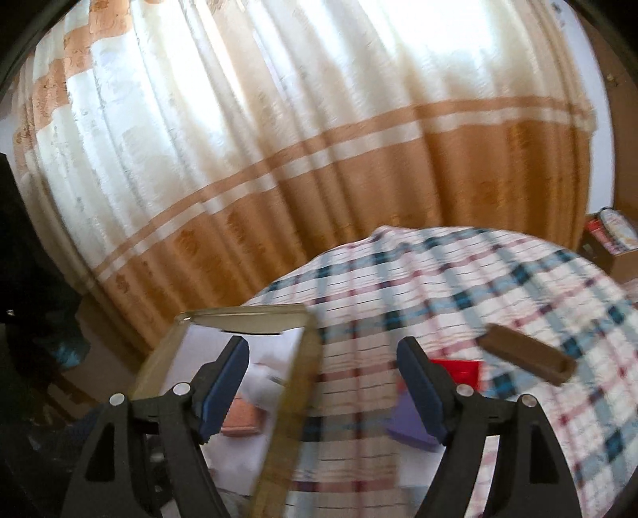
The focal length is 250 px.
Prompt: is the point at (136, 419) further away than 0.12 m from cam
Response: no

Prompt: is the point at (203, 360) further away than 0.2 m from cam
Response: yes

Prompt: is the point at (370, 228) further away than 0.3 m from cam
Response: yes

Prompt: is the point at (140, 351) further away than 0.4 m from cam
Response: yes

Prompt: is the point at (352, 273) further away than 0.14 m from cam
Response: yes

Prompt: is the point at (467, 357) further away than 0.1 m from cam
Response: yes

